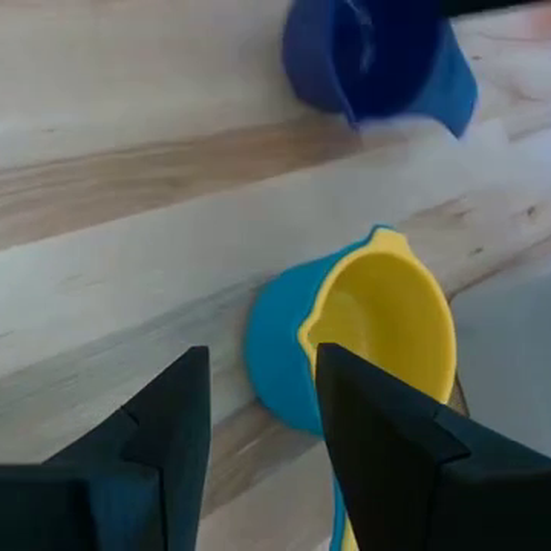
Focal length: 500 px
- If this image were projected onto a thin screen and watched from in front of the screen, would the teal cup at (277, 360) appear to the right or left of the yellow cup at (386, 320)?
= left
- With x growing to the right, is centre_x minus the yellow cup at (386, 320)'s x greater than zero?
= no
